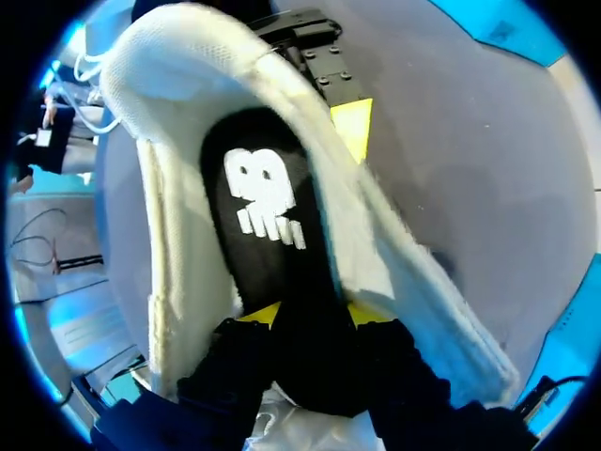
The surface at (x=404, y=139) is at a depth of 116 millimeters.
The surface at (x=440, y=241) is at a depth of 118 millimeters.
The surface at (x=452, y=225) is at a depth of 116 millimeters.
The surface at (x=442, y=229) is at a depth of 118 millimeters.
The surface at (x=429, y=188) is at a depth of 117 millimeters.
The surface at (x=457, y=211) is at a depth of 114 millimeters.
